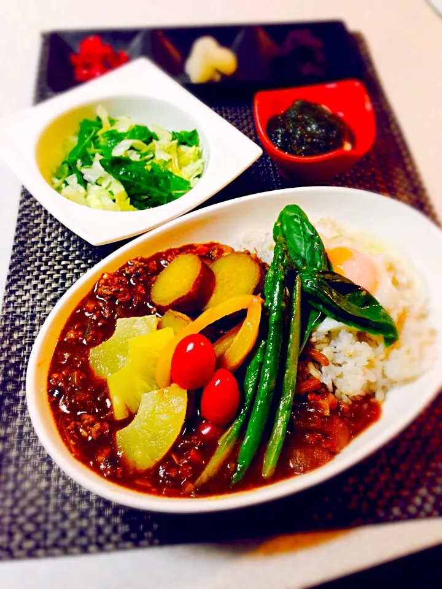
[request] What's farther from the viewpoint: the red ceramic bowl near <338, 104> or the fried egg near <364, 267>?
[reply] I think the red ceramic bowl.
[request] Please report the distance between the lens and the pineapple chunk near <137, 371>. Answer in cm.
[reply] I'd estimate 27.9cm.
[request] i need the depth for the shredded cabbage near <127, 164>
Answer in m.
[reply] Estimated at 0.368m.
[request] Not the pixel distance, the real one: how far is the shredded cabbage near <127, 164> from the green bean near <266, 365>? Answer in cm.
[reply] Around 16.4cm, point to point.
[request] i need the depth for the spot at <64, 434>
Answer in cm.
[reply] About 27.6cm from the camera.
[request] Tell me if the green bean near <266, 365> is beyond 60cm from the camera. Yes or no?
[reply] no
